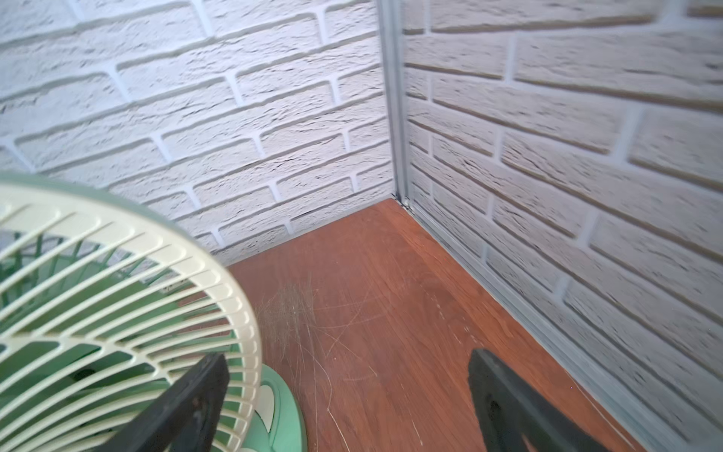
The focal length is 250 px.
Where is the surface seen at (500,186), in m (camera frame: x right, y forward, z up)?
(0.211, 0.356, 0.047)

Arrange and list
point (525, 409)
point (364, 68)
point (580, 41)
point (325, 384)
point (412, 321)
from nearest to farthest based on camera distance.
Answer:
point (525, 409), point (580, 41), point (325, 384), point (412, 321), point (364, 68)

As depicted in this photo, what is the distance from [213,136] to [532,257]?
1.757 feet

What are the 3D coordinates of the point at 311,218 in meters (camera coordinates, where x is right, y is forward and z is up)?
(-0.091, 0.599, 0.008)

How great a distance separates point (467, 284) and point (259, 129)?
43.5 cm

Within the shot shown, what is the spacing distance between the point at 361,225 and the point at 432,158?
187mm

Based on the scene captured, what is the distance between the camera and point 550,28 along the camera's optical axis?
0.233 m

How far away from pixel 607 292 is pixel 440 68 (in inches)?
13.34

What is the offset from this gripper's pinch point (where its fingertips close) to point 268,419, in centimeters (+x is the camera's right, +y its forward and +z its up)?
(-8.9, 17.9, -14.7)

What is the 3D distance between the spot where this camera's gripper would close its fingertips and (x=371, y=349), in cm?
26.9

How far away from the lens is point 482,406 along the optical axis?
0.284ft

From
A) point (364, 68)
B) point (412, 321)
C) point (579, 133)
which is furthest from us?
point (364, 68)

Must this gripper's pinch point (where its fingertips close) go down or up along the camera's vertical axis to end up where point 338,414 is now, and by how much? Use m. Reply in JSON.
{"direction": "down", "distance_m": 0.156}

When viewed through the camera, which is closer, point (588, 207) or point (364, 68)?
point (588, 207)

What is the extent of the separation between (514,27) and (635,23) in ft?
0.341

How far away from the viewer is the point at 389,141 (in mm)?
583

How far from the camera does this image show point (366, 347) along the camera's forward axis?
0.344 meters

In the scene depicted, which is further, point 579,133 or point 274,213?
point 274,213

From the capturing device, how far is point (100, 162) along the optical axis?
404mm

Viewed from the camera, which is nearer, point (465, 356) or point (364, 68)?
point (465, 356)

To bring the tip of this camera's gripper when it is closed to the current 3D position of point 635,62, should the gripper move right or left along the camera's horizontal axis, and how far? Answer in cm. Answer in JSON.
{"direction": "right", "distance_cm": 21.3}

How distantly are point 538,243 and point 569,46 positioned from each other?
20.5 cm

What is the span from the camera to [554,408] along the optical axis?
0.064 m

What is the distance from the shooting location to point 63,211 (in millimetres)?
107

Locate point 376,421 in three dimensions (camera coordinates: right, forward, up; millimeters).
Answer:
(30, 280, -205)

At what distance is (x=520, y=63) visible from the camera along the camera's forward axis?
10.62 inches

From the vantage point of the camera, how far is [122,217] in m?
0.117
